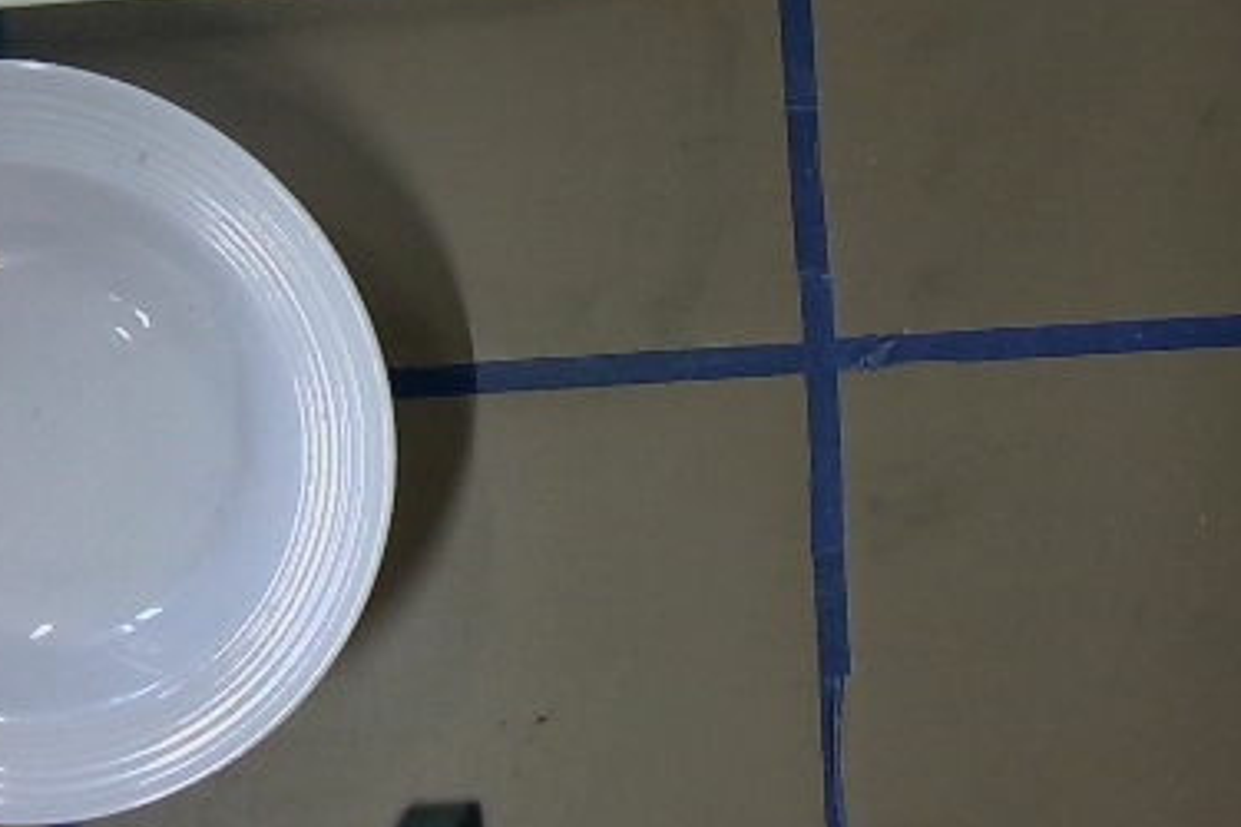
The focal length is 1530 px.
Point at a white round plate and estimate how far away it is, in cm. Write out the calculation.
Location: (84, 454)
Edges: (79, 71), (79, 818)
Size in the image = 818 - 71 = 747 px
Actual size ≈ 22.3 cm
Depth = focal length * actual size / size in the image = 1530 * 22.3 / 747 = 45.7 cm
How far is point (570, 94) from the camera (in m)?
0.469
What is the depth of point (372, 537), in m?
0.454
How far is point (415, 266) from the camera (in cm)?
47.2
